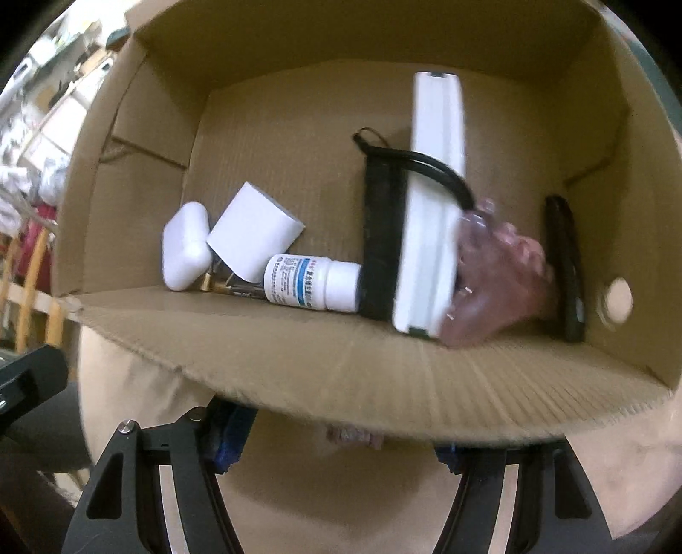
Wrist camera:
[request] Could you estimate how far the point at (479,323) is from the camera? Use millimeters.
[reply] around 89 mm
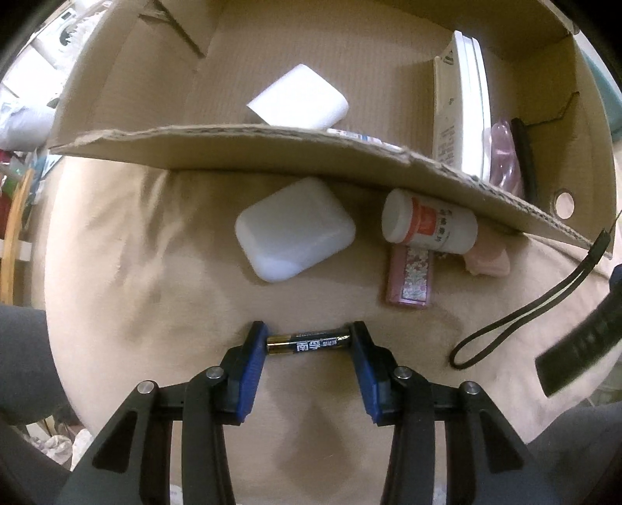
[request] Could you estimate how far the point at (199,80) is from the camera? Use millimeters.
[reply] around 115 mm
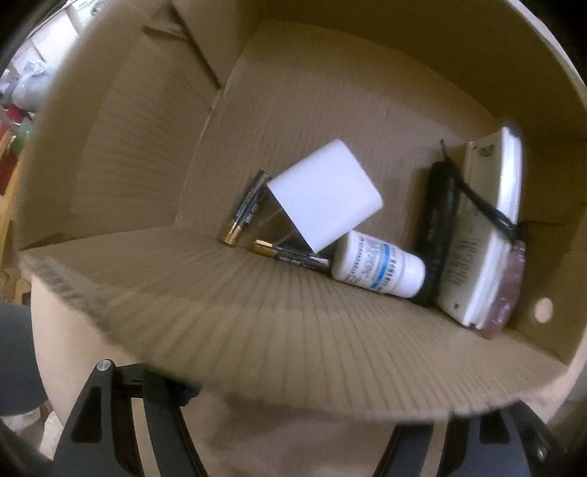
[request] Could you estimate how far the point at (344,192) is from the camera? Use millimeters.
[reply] around 94 mm
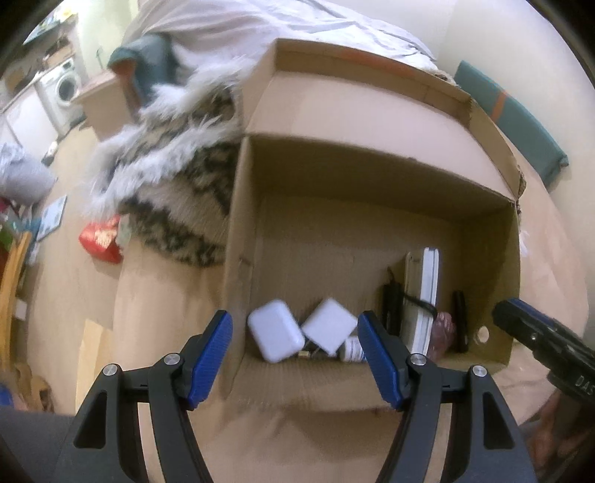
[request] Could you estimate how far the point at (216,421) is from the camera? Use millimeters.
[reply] around 174 mm
